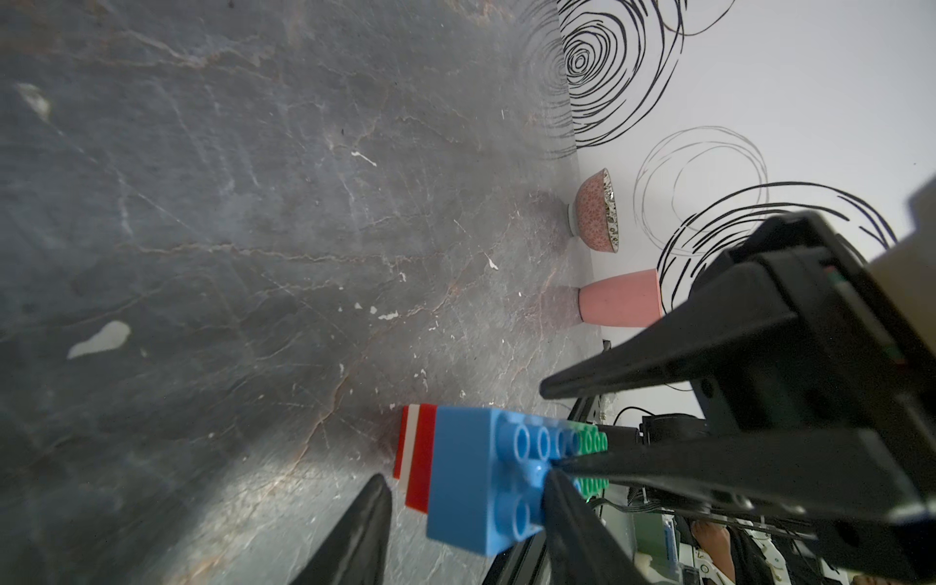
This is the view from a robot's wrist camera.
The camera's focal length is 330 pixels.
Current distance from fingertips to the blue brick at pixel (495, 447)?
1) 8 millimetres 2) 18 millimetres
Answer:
2
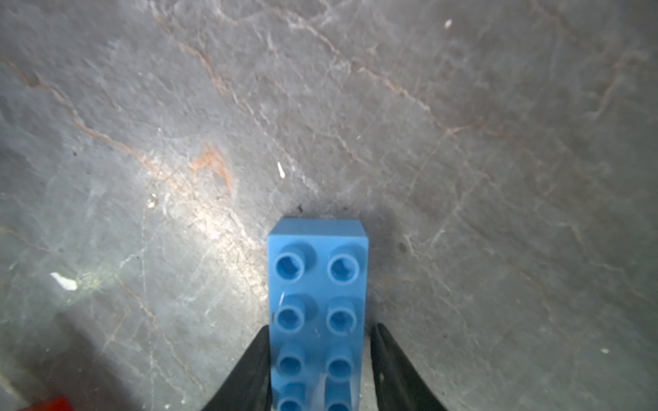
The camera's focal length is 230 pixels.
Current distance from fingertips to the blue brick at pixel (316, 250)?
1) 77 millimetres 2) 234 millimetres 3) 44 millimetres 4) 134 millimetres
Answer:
3
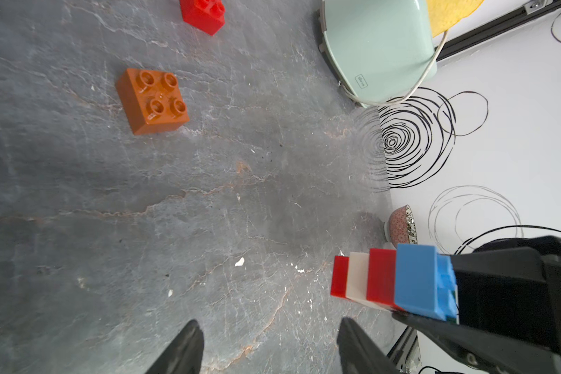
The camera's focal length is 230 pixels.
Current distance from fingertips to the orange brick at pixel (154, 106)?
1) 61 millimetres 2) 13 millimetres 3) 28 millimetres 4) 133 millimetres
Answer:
4
